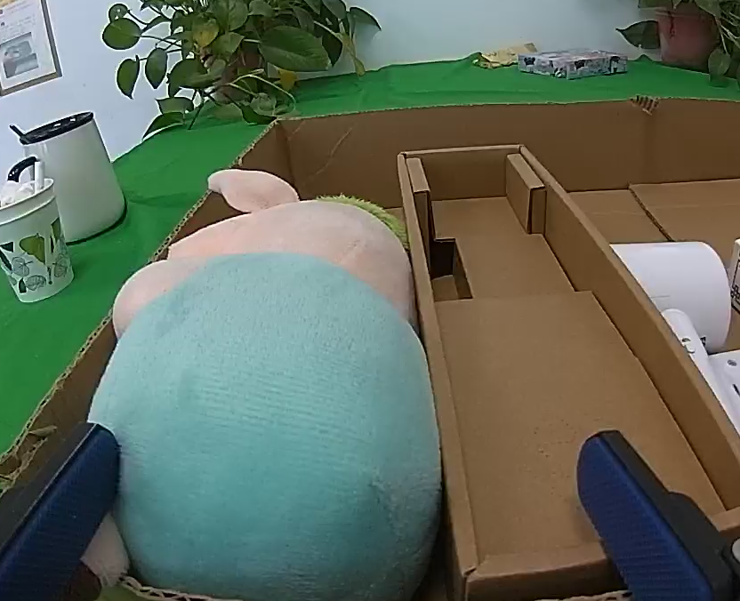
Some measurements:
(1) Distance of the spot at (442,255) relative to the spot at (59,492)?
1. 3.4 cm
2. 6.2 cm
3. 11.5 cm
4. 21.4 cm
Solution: 4.
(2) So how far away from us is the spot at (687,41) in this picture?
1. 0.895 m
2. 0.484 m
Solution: 1.
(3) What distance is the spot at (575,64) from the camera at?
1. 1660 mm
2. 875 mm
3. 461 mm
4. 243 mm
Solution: 2.
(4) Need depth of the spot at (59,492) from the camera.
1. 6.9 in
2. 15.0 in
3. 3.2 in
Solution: 3.
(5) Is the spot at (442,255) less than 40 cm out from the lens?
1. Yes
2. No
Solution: 1.
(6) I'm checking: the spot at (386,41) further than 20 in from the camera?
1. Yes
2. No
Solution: 1.
